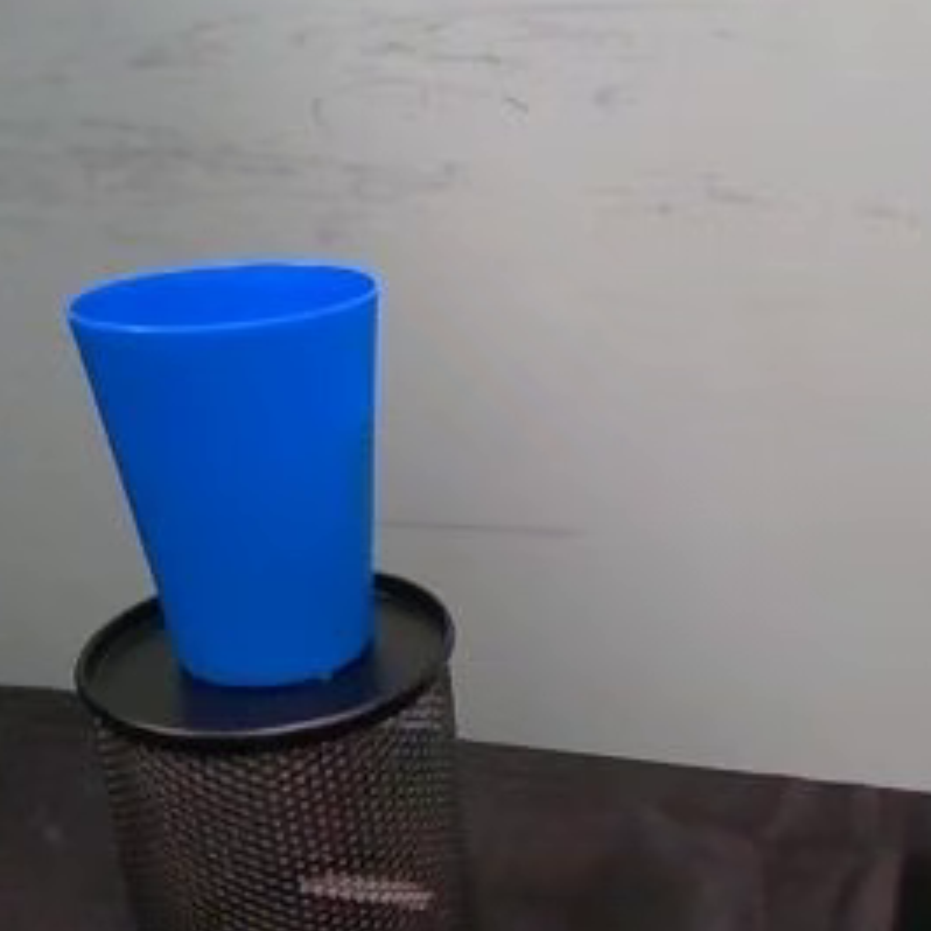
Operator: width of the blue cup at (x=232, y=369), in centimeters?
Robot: Probably around 5.0 cm.
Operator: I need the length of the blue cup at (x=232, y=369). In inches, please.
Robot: I'd say 3.7 in.
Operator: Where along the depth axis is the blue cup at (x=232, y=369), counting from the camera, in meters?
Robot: Depth: 0.261 m.
